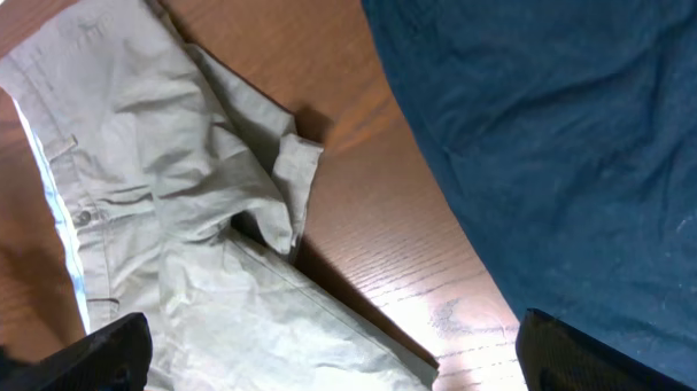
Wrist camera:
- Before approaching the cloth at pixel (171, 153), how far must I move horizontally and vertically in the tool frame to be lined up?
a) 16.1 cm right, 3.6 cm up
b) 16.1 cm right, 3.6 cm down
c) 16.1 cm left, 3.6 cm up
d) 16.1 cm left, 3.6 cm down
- d) 16.1 cm left, 3.6 cm down
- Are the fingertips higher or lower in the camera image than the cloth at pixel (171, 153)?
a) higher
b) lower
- b) lower
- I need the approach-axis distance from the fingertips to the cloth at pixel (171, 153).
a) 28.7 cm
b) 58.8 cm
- a) 28.7 cm
